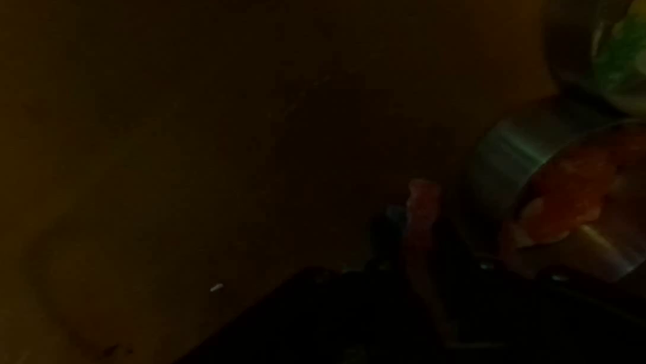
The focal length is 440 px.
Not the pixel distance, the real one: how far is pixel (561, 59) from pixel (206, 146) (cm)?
12.5
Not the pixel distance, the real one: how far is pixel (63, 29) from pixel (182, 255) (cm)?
8.4
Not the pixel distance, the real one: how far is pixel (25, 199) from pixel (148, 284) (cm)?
5.1
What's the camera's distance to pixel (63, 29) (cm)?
12.7
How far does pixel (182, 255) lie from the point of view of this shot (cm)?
16.7
